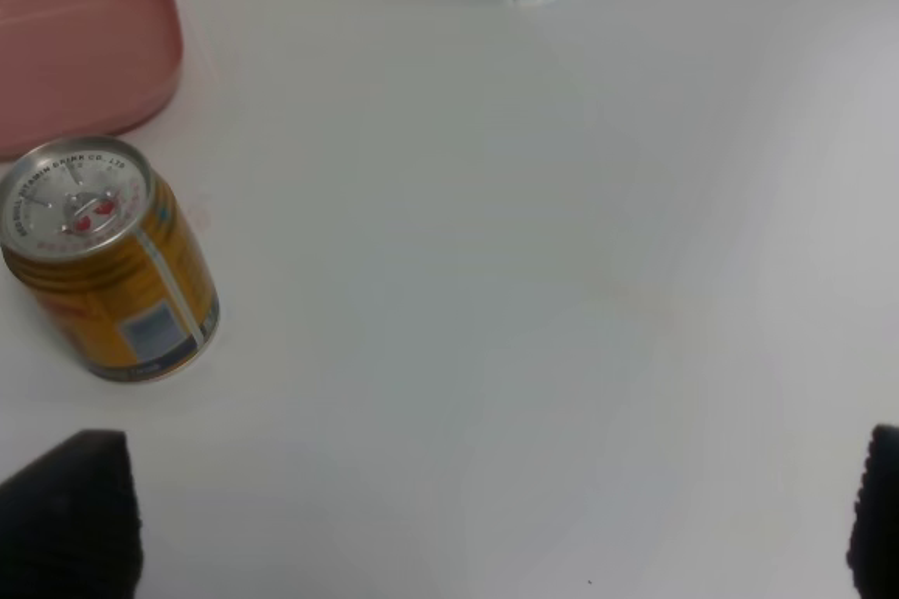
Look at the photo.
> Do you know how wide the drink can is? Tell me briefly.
It's about 0.061m across.
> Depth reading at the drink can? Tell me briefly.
It's 0.336m away.
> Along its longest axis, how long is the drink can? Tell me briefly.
Somewhere around 0.103m.
